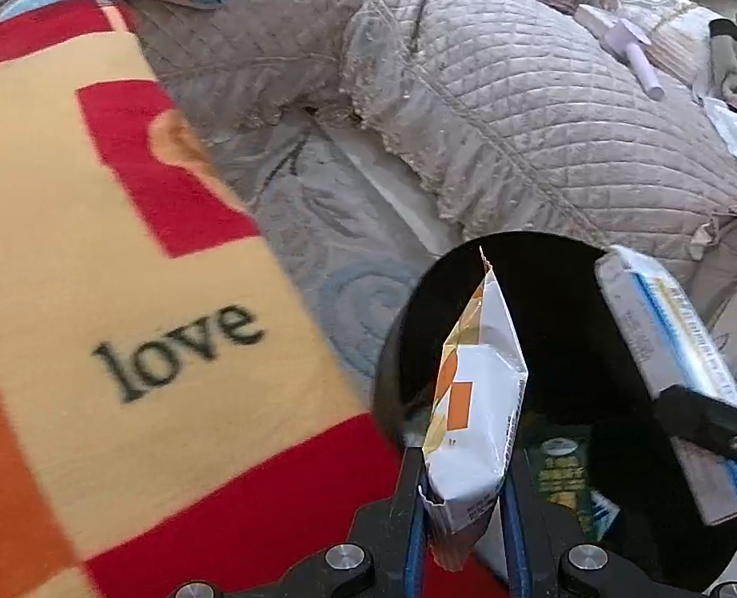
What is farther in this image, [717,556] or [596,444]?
[596,444]

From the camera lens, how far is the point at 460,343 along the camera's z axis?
127mm

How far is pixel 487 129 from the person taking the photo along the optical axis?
772 mm

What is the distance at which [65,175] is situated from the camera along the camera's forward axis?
0.195 metres

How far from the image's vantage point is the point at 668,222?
0.551 metres

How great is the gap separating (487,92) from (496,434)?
0.773m

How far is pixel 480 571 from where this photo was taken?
13.7cm

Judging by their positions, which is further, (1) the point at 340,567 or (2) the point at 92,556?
(2) the point at 92,556

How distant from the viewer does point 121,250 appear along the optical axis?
0.574 feet

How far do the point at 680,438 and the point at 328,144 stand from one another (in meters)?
1.041

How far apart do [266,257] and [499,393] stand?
0.116 m

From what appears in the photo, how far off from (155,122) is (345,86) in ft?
2.953

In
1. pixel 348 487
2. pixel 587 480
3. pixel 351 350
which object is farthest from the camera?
pixel 351 350

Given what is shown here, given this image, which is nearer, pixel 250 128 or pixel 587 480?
pixel 587 480

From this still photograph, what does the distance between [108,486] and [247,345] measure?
67 millimetres

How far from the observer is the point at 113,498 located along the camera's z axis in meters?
0.120

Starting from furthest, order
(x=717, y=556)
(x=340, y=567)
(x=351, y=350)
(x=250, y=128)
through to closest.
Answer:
1. (x=250, y=128)
2. (x=351, y=350)
3. (x=717, y=556)
4. (x=340, y=567)

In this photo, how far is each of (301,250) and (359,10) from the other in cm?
54.3

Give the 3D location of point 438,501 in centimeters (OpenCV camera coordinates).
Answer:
(1.4, 4.2, 9.5)

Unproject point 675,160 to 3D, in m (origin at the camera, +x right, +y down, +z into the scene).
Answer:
(0.415, -0.206, 0.571)

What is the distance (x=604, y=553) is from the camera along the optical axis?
2.68 inches

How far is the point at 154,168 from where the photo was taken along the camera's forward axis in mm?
209

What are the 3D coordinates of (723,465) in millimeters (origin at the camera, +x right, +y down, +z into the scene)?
(130, 61, 140)
